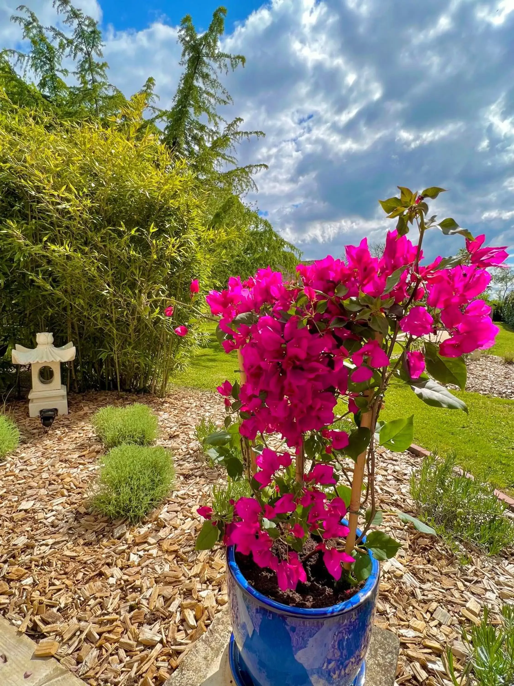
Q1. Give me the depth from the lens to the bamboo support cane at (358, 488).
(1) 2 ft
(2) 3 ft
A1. 2

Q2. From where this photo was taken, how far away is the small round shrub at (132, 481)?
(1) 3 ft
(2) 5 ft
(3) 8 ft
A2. 2

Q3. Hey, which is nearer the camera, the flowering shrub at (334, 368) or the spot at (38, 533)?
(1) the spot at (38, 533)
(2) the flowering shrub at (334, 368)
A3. 2

